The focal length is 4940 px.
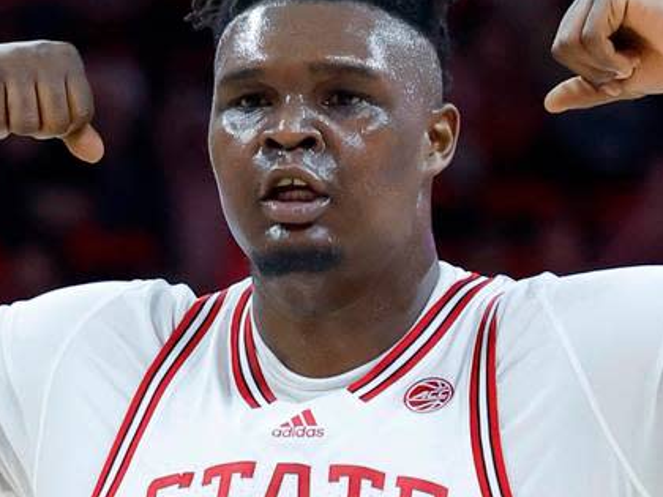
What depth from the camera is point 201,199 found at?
65.1ft

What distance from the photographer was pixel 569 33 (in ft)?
18.3

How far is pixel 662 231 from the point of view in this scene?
20.1 metres

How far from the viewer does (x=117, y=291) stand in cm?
631

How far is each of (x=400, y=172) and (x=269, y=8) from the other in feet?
0.86

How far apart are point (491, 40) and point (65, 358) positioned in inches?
619

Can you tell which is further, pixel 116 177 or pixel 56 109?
pixel 116 177

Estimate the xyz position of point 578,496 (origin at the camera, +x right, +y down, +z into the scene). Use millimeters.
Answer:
(279, 279, 5562)

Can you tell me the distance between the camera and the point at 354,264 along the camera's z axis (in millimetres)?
5825

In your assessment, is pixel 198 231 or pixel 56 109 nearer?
pixel 56 109

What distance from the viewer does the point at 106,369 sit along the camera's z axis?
6.09 m

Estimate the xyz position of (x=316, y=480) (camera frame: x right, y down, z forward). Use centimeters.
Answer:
(-2, 26, 563)

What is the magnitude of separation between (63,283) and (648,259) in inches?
99.9

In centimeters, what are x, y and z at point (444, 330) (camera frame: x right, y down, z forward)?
(14, 10, 599)

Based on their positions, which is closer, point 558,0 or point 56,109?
point 56,109

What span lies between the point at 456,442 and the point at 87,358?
2.14 ft

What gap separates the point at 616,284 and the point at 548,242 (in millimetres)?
14033

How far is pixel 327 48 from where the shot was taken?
5786 millimetres

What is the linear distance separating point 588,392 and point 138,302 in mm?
831

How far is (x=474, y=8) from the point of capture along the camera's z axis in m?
22.7

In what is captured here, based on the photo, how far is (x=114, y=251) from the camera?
1969 centimetres
